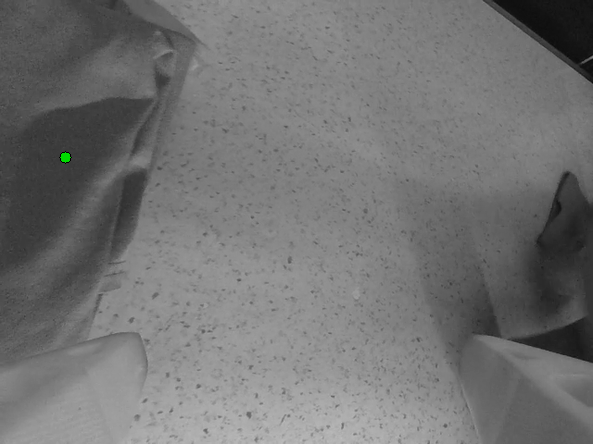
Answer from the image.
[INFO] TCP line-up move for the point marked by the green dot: left: 11.8 centimeters and up: 2.1 centimeters
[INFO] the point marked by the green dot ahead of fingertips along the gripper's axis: 10.2 centimeters
